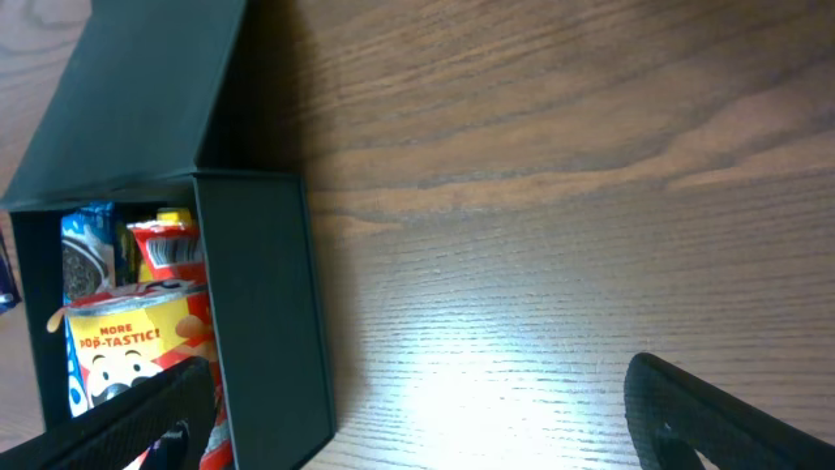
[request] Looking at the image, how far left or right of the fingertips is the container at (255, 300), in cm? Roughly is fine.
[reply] Maybe 9 cm to the left.
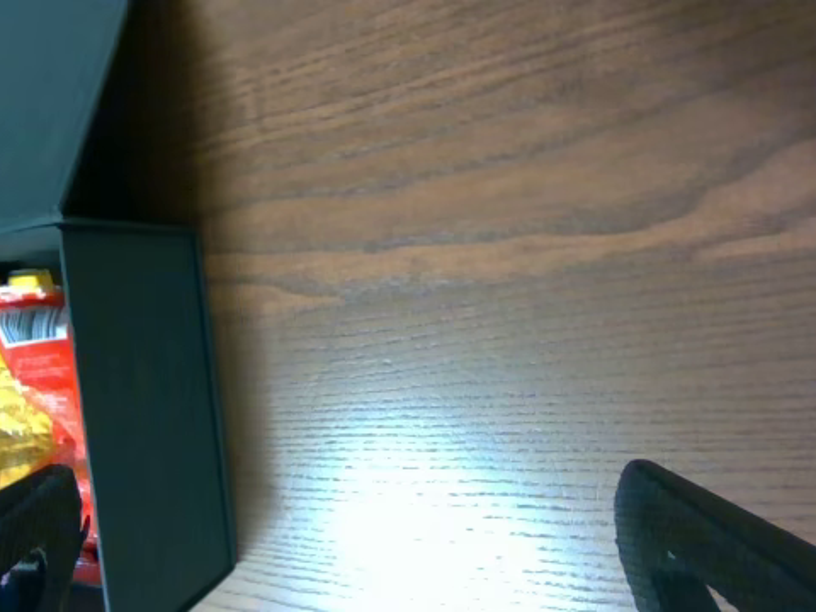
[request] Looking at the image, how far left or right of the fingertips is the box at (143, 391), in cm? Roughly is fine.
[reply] Maybe 9 cm to the left.
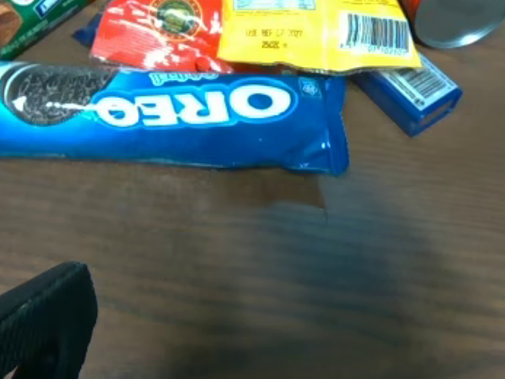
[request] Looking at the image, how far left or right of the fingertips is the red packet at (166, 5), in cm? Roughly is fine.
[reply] Maybe 8 cm to the left.
